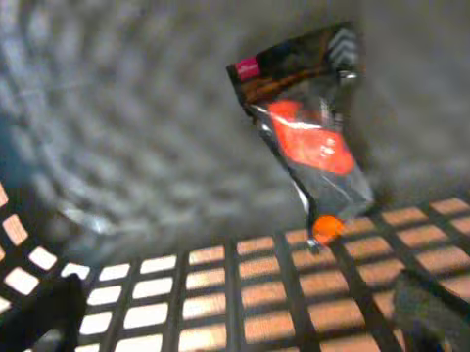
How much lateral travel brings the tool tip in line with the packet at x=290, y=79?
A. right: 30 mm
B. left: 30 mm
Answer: A. right: 30 mm
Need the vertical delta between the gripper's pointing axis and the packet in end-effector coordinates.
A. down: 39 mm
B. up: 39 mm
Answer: B. up: 39 mm
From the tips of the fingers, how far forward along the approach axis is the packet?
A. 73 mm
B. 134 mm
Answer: B. 134 mm
